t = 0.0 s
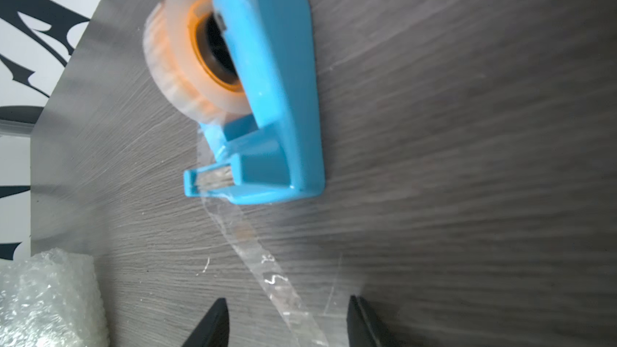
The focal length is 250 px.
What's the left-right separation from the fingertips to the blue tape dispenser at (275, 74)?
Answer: Left by 0.9 cm
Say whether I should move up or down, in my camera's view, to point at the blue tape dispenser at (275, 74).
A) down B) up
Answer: B)
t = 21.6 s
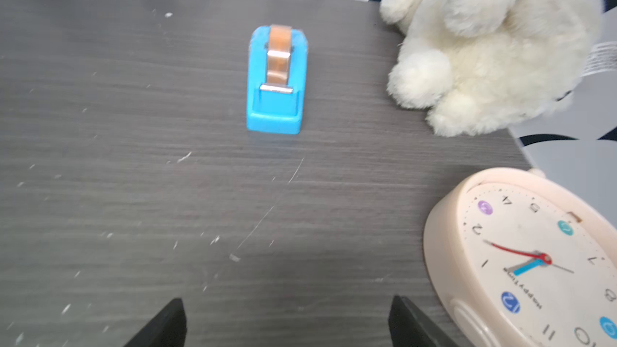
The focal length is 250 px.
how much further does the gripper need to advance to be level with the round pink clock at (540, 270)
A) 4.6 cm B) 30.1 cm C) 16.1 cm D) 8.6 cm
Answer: A)
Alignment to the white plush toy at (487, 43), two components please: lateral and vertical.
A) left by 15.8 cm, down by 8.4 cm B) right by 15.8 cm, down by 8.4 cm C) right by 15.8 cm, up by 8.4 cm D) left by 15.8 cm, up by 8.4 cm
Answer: C)
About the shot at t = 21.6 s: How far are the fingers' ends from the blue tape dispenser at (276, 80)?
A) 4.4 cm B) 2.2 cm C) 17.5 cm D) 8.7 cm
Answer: C)
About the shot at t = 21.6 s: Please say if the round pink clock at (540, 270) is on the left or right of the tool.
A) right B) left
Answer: A)
